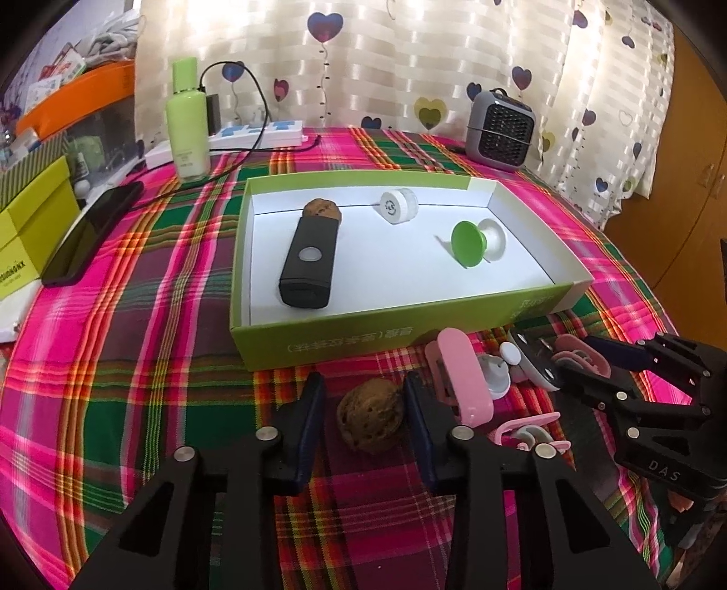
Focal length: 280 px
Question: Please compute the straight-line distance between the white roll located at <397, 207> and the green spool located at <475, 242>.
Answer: Approximately 0.065 m.

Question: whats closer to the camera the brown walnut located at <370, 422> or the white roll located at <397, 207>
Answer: The brown walnut.

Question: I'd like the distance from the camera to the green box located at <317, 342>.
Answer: Approximately 0.118 m.

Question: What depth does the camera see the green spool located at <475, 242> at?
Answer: Approximately 0.177 m.

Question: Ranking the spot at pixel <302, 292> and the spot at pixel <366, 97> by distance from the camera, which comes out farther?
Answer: The spot at pixel <366, 97>.

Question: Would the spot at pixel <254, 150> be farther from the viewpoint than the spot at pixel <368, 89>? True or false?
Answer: False.

